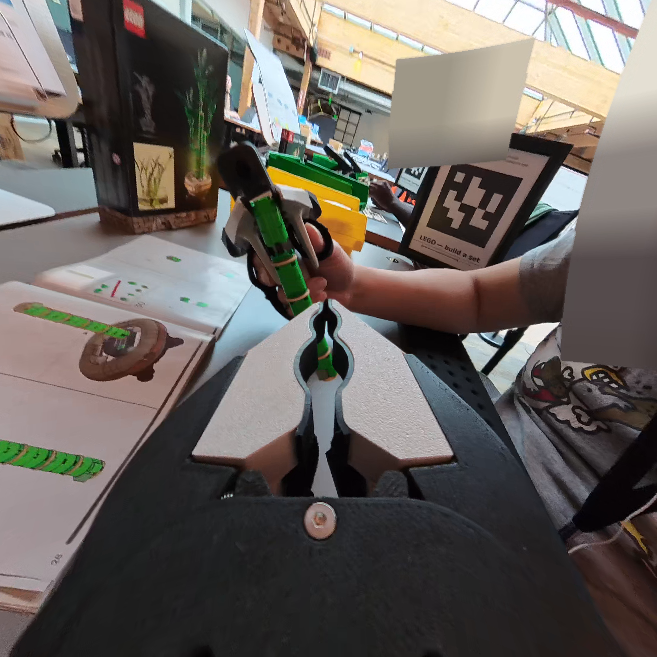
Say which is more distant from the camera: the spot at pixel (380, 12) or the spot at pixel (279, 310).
spot at pixel (380, 12)
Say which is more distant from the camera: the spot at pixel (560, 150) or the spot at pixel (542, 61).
spot at pixel (542, 61)
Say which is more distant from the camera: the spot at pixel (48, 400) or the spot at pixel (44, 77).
spot at pixel (44, 77)
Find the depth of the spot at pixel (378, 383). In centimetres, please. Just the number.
8.4
